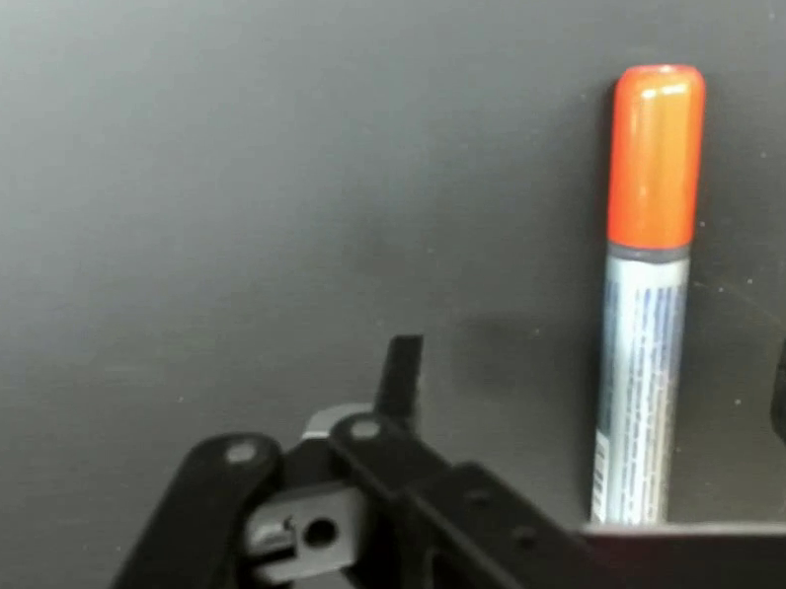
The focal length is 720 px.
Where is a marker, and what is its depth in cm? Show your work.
Location: (648, 324)
Opposite edges: (603, 293), (686, 298)
Span in the image = √((686 − 603)² + (298 − 293)²) = 83 px
Real span ≈ 1.8 cm
Distance = focal length × real span ÷ span in the image = 720 × 1.8 ÷ 83 = 15.6 cm
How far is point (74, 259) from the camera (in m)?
0.171
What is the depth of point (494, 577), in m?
0.081
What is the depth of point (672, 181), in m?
0.151
